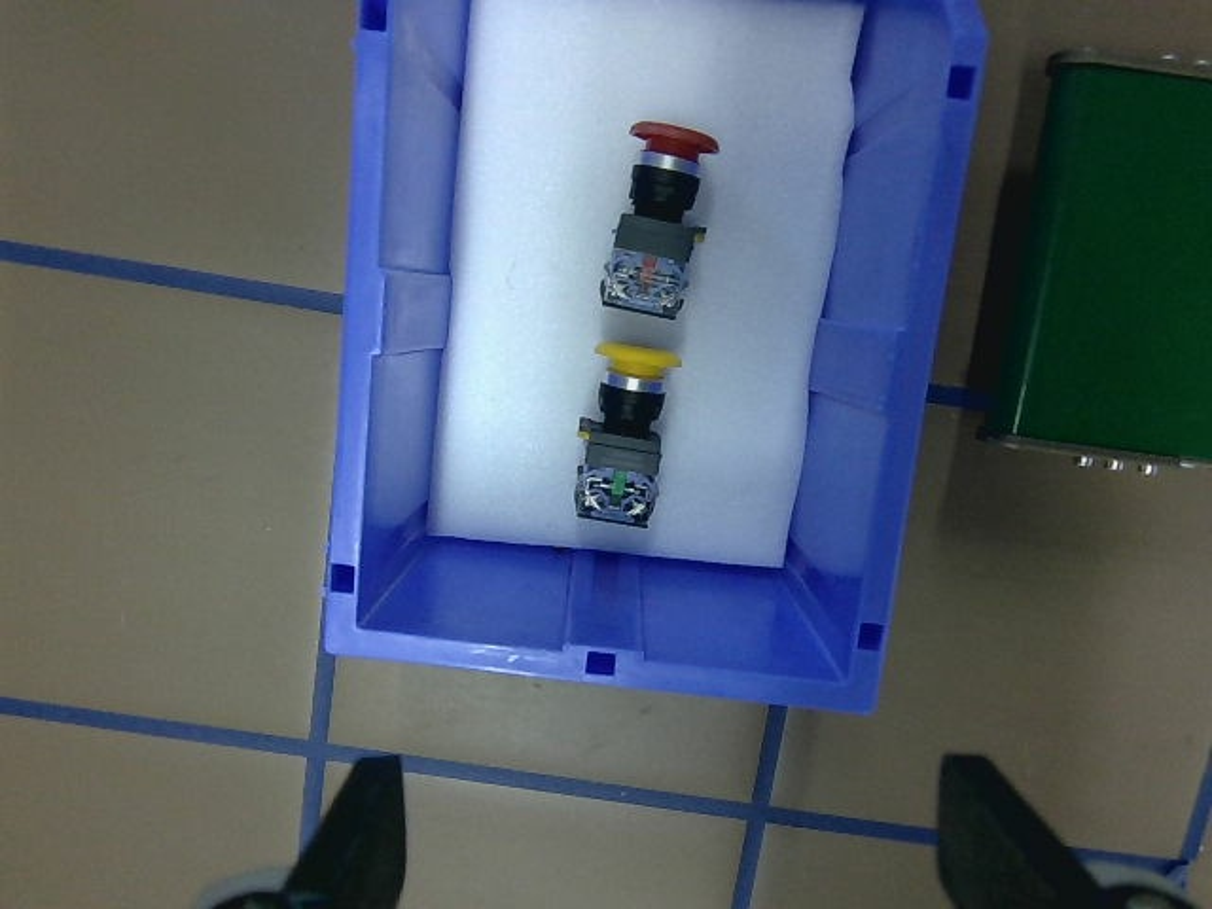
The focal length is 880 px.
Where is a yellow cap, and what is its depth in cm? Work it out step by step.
Pixel: (633, 360)
Edges: (607, 357), (675, 367)
Span in the image = sqrt((675 - 607)**2 + (367 - 357)**2) = 69 px
Real span ~ 2.9 cm
Distance from the camera = focal length * real span / span in the image = 880 * 2.9 / 69 = 37.0 cm
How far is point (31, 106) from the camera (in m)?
0.391
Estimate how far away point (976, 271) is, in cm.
40.8
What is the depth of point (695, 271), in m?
0.383
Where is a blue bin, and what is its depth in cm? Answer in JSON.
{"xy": [792, 633], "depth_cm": 36.6}
